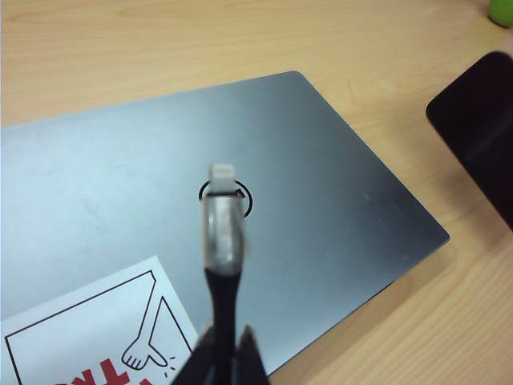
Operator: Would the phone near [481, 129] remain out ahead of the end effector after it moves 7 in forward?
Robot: Yes
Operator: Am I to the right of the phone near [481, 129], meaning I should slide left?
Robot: No
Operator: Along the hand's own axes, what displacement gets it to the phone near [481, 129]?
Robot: Right 7.8 in, down 1.1 in, forward 9.7 in
